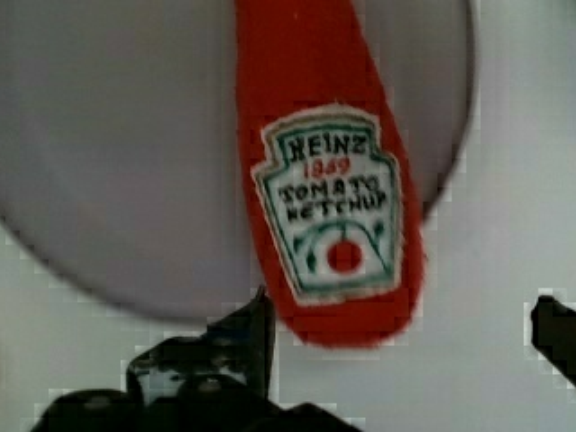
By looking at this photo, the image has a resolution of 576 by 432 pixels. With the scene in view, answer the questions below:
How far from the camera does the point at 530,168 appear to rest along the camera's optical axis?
25.9 centimetres

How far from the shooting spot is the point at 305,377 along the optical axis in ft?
0.812

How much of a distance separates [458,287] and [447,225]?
2.8 centimetres

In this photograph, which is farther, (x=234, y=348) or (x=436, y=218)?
(x=436, y=218)

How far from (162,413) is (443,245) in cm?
18.2

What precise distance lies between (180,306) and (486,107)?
0.170m

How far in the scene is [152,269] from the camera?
0.824ft

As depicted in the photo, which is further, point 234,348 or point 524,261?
point 524,261

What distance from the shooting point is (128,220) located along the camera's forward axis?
10.00 inches

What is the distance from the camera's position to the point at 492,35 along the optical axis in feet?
0.872

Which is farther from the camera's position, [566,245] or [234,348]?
[566,245]

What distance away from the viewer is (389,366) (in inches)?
9.83

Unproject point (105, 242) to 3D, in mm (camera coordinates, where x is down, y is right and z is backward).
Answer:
(12, -82, -252)

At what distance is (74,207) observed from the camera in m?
0.253

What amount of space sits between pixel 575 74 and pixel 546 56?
0.64 inches

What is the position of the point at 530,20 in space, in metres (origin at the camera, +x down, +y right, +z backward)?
(-0.095, 0.117, -0.268)

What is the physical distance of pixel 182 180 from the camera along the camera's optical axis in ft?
0.842

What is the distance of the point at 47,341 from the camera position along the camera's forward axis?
264mm

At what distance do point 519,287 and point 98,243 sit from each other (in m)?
0.192

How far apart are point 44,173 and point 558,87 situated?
0.244m

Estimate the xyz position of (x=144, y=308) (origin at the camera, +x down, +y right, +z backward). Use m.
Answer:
(0.041, -0.064, -0.249)
